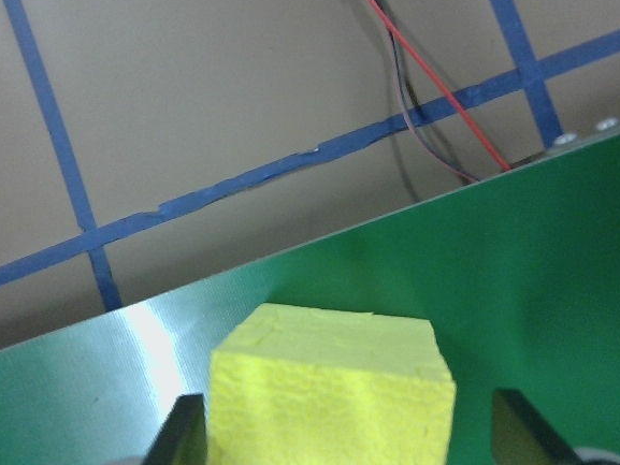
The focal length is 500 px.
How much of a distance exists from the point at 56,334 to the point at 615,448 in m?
0.21

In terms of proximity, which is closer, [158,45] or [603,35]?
[603,35]

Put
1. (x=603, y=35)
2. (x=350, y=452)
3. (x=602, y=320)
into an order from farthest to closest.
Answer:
(x=603, y=35) → (x=602, y=320) → (x=350, y=452)

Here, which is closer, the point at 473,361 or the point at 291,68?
the point at 473,361

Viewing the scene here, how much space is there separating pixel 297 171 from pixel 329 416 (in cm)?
14.1

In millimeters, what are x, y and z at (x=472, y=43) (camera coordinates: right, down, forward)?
(78, -91, 236)

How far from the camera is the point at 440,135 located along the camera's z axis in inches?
9.48

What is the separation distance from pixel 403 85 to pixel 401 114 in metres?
0.01

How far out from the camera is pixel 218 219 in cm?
25.8

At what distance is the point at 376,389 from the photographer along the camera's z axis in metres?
0.13

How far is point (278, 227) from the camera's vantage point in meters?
0.25

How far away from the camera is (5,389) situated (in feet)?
0.66

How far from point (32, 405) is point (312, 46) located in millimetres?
203

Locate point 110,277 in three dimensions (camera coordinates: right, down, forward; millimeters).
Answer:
(-107, 24, 267)

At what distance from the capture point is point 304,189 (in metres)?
0.25

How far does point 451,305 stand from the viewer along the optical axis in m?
0.18

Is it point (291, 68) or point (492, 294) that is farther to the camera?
point (291, 68)

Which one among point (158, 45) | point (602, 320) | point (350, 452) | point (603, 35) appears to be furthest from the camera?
point (158, 45)

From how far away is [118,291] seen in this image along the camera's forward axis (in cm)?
26.7

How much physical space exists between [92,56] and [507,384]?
10.02 inches

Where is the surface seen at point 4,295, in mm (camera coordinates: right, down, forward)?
(-170, 35, 277)

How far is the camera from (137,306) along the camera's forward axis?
19.3cm

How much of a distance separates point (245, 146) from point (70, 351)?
4.89 inches
